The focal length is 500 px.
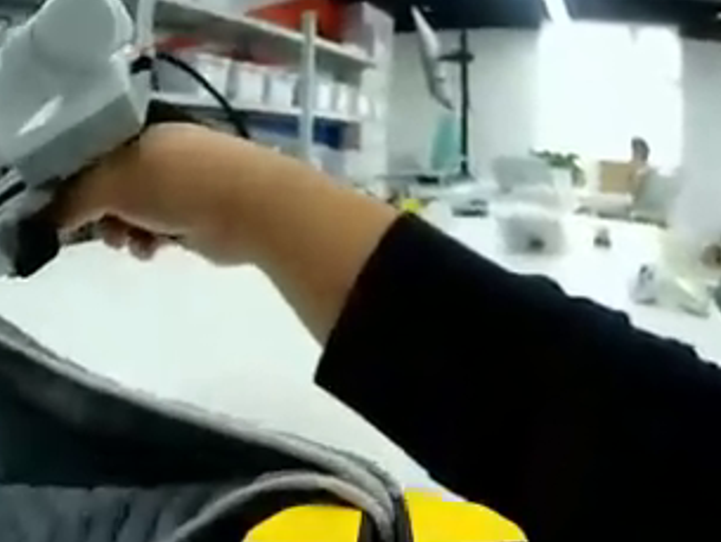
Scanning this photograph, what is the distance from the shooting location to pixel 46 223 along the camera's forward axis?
0.204 metres

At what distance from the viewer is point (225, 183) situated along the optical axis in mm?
196

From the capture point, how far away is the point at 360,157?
457.0 cm

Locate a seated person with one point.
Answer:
(641, 155)

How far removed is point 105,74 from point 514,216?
2.768 feet

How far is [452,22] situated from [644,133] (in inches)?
99.69

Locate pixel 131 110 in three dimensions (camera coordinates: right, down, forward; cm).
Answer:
(-10.0, -6.9, 19.3)

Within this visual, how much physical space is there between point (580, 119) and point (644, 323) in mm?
5166

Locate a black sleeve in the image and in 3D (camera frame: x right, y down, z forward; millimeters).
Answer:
[603, 417], at (85, 52, 156)

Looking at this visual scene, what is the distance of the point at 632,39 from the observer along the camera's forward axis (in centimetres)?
446.3

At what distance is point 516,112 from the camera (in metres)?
5.283

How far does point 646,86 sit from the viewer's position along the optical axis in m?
4.493

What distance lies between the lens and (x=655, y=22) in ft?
13.974

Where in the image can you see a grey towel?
(10, 536)

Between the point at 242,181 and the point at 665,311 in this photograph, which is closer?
the point at 242,181

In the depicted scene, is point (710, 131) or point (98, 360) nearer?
point (98, 360)

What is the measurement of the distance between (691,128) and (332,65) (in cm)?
376.2

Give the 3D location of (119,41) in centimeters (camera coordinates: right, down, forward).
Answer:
(-10.4, -9.8, 18.2)

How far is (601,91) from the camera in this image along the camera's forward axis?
188.08 inches

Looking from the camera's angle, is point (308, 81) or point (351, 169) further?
point (351, 169)
